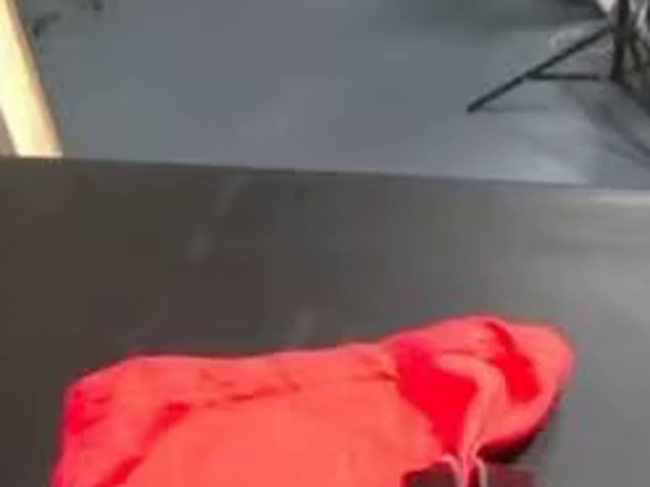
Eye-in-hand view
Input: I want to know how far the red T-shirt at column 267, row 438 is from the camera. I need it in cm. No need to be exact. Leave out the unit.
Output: 25
